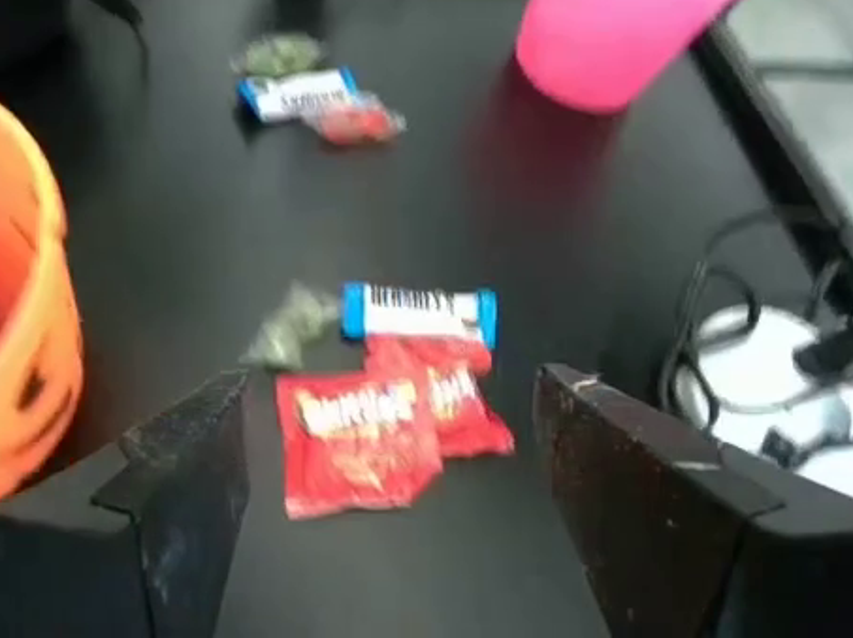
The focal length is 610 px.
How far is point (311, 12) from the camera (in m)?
0.497
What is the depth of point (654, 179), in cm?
46.2
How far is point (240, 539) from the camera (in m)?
0.291
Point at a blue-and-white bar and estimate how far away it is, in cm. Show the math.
Position in the image: (417, 313)
Edges: (340, 310), (498, 321)
Apparent span = √((498 - 340)² + (321 - 310)²) = 158 px
True span ≈ 9.5 cm
Depth = focal length · true span / apparent span = 610 · 9.5 / 158 = 36.7 cm
